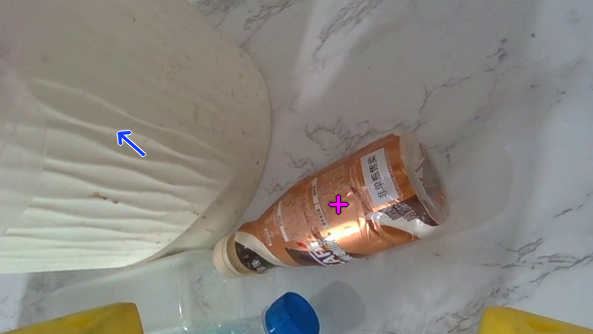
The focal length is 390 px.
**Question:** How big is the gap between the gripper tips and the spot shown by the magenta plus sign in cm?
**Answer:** The spot shown by the magenta plus sign sits 11.7cm from the gripper's fingertips.

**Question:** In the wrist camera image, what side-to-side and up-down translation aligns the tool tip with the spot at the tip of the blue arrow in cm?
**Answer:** Along its own axes, the gripper should go toward the spot at the tip of the blue arrow by 9.9cm left and 0.8cm up.

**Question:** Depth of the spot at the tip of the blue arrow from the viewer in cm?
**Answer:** Measured from the camera, the spot at the tip of the blue arrow is 20.0cm away.

